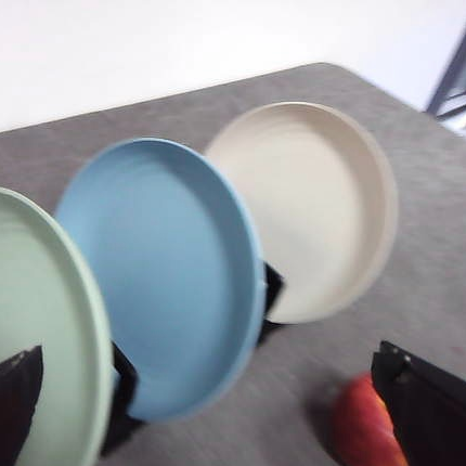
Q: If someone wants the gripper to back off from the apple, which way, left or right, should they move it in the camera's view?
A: left
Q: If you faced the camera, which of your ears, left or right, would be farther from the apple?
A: right
